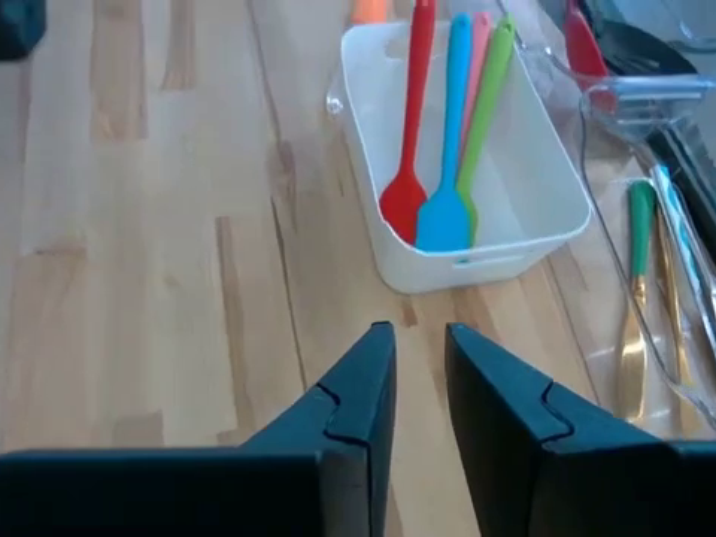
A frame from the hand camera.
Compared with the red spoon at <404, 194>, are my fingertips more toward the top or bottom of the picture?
bottom

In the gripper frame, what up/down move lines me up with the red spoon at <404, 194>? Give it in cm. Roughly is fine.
down: 2cm

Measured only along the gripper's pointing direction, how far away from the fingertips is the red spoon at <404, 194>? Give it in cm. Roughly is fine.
26cm

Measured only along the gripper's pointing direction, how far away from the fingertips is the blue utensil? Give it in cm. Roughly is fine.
25cm

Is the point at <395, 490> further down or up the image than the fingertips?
down

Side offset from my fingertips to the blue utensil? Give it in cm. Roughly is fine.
right: 3cm

